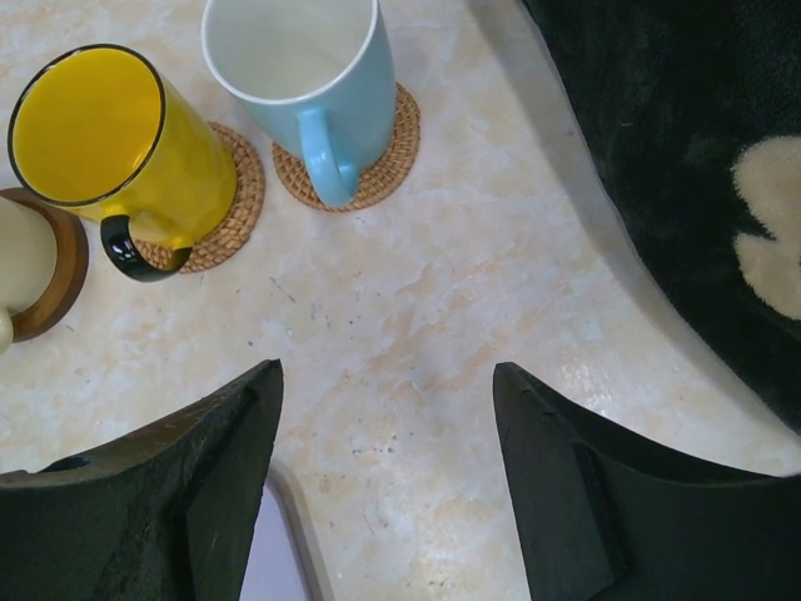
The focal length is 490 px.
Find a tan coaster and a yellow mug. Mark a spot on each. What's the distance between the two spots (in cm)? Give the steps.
Tan coaster: at (379, 180), depth ≈ 30.6 cm
Yellow mug: at (107, 143), depth ≈ 29.7 cm
Offset in the image plane ≈ 16.8 cm
Depth offset = 30.6 − 29.7 = 0.9 cm
Total distance = √(offset in the image plane² + depth offset²) = √(16.8² + 0.9²) = 16.8 cm
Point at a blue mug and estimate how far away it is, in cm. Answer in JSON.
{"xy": [304, 63], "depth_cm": 28.4}
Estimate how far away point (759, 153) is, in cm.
16.7
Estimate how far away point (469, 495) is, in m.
0.271
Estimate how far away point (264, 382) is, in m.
0.131
